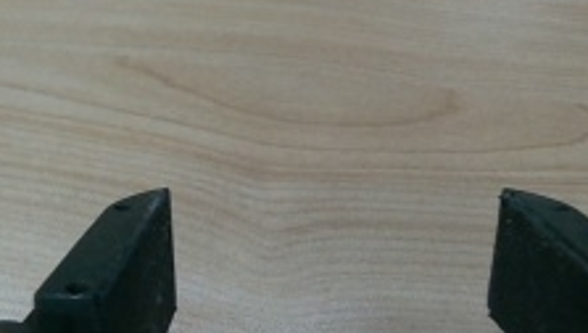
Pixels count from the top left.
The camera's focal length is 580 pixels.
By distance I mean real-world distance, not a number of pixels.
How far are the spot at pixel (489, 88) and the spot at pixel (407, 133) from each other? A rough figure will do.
I get 0.03 metres.
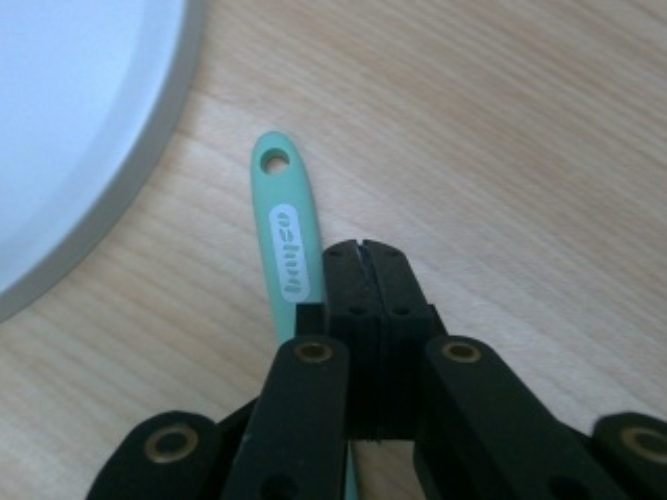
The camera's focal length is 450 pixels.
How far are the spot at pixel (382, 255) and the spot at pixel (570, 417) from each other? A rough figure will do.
I get 0.06 metres.
